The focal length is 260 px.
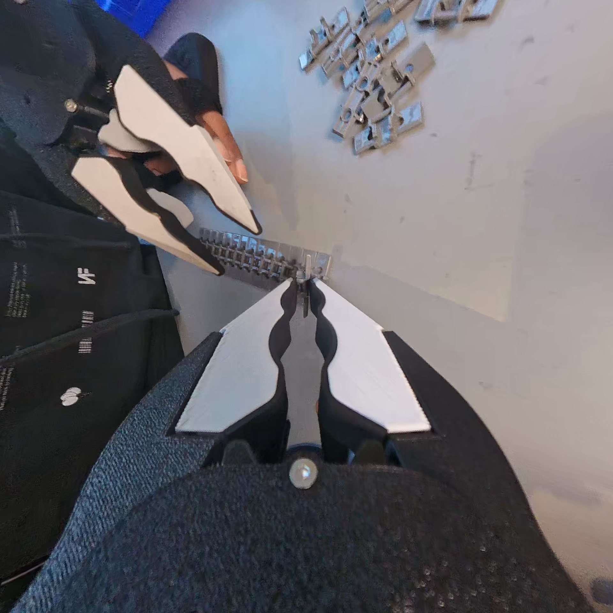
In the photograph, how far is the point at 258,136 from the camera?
0.701ft

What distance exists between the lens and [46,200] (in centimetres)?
31.9

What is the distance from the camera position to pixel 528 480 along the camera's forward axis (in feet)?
0.360

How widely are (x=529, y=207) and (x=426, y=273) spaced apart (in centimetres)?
4.7

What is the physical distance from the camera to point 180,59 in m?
0.253

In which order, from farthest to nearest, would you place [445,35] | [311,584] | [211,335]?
[445,35], [211,335], [311,584]

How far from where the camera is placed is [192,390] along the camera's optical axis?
0.239 feet

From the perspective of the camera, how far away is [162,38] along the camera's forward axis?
0.317 m

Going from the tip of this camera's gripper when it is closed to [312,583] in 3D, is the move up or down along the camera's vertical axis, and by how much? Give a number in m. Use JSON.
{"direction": "down", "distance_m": 0.056}

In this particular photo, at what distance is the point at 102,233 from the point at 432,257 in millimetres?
380

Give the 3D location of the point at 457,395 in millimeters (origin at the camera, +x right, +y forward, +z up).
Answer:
(42, 72, -25)

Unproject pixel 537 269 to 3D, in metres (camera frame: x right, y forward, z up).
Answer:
(0.096, 0.106, 0.015)

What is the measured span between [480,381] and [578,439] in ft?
0.117

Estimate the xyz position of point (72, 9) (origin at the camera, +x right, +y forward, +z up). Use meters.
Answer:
(-0.111, 0.122, 0.140)

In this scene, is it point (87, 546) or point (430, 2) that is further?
point (430, 2)

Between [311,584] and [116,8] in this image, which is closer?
[311,584]

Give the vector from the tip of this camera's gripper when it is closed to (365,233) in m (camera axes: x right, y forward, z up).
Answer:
(0.036, 0.002, 0.030)

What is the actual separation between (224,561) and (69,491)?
0.286m

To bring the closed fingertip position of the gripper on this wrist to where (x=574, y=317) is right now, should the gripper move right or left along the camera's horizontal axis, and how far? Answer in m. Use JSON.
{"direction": "right", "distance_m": 0.104}

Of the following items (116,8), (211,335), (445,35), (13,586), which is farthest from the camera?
(116,8)

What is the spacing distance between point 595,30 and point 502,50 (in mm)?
29

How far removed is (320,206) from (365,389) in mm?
137

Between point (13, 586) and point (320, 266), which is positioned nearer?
point (320, 266)

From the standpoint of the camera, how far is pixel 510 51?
11.1 cm

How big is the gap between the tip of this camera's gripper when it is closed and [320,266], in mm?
25

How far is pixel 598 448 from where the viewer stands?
97mm

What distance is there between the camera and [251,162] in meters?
0.220
